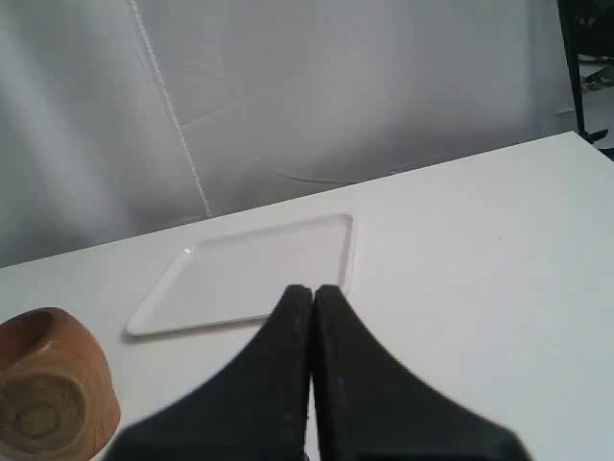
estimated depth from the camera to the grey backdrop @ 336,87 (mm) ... 758
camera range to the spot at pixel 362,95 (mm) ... 761
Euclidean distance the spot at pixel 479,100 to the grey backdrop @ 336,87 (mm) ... 228
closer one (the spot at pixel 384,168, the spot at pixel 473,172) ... spot at pixel 473,172
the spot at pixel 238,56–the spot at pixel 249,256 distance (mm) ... 332
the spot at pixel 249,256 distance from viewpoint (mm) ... 619
